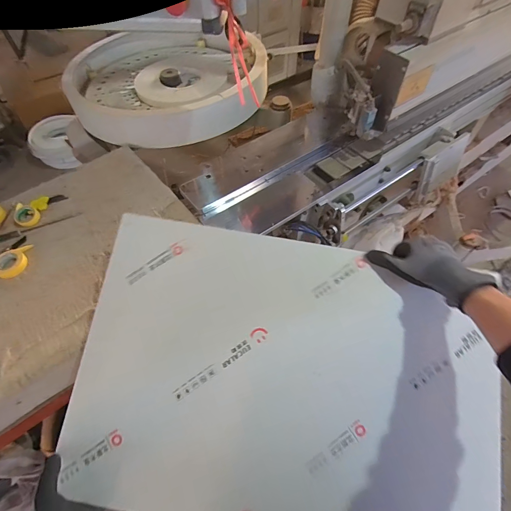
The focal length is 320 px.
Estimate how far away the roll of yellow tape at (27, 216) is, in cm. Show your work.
Opposite edges: (13, 216), (41, 216)
Actual span ≈ 6.7 cm
Span in pixels = 41 - 13 = 28 px
Distance from the camera = focal length · actual span / span in pixels = 320 · 6.7 / 28 = 76.6 cm
